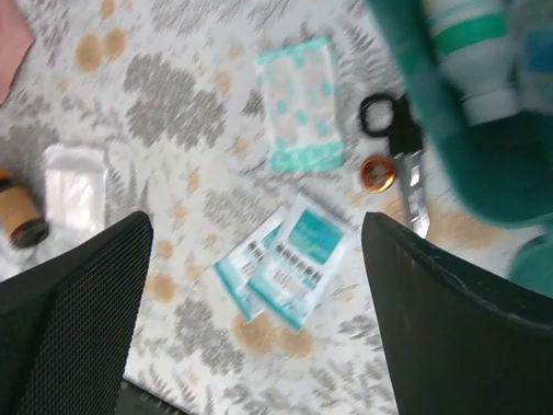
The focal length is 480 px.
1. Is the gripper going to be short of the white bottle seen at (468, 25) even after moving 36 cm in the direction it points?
No
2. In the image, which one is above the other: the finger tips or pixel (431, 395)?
The finger tips
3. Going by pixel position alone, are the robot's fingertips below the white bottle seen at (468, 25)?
Yes
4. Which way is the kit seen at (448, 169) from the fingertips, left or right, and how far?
Right: 8.3 cm
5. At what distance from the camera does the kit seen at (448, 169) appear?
Approximately 20.5 cm
